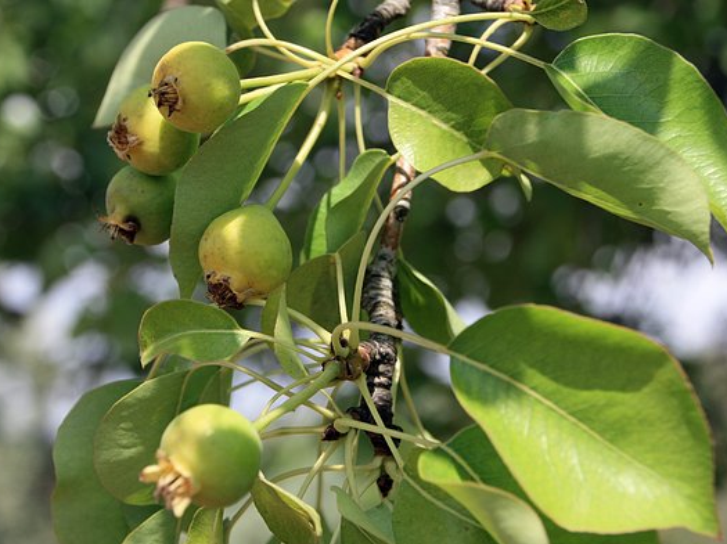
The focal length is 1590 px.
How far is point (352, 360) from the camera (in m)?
0.417
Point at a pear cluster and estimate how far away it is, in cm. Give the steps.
Position in the image: (165, 136)
Edge pixels: (115, 237), (208, 43)
Span in pixels = √((208 - 115)² + (237 - 43)²) = 215 px
Physical span ≈ 6.0 cm
Depth = focal length × physical span / span in pixels = 1590 × 6.0 / 215 = 44.4 cm
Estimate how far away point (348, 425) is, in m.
0.410
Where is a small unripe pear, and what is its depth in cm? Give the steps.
Position in the image: (205, 458)
Edge pixels: (155, 496), (252, 425)
Span in pixels = √((252 - 155)² + (496 - 425)²) = 120 px
Physical span ≈ 2.7 cm
Depth = focal length × physical span / span in pixels = 1590 × 2.7 / 120 = 35.8 cm
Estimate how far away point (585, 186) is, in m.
0.397
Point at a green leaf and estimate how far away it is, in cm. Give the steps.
Position in the image: (589, 420)
Edge pixels: (467, 328), (716, 519)
Span in pixels = √((716 - 467)² + (519 - 328)²) = 314 px
Physical span ≈ 7.0 cm
Depth = focal length × physical span / span in pixels = 1590 × 7.0 / 314 = 35.4 cm
